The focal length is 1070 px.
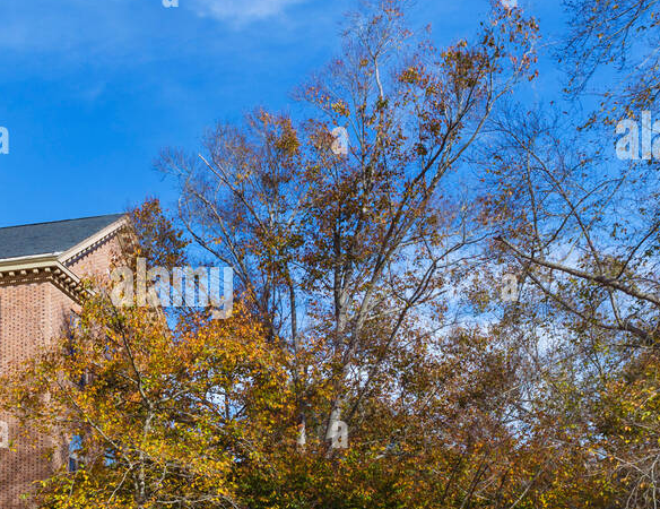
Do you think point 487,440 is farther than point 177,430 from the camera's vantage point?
Yes

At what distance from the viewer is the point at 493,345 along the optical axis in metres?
29.9

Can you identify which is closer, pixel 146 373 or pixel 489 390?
pixel 146 373

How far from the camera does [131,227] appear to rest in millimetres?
32420

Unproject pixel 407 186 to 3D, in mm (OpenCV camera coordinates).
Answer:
(1931, -1728, 28368)

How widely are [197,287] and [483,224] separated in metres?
8.36

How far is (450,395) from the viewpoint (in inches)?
1159

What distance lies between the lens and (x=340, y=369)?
27109 millimetres

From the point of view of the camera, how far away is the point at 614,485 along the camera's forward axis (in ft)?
74.3

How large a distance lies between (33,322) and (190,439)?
13061 mm

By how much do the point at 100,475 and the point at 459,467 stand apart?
12.9m

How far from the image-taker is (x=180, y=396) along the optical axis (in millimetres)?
19444

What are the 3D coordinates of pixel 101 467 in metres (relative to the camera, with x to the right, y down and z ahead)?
(-3.93, 3.68, 18.02)

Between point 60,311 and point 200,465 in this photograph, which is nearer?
point 200,465

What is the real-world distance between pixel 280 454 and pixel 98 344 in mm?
6897

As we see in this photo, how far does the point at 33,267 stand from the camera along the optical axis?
2927 centimetres

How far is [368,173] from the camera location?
93.5ft

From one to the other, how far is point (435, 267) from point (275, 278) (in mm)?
4305

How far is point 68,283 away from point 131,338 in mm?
12691

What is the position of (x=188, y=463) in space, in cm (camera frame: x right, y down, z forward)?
(-227, 337, 1703)

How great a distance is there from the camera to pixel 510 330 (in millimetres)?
25696
